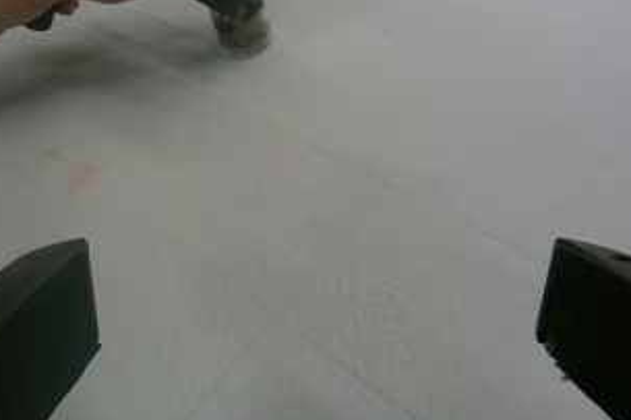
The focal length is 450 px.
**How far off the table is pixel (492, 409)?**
0.000 m

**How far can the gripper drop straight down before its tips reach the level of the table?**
0.095 m

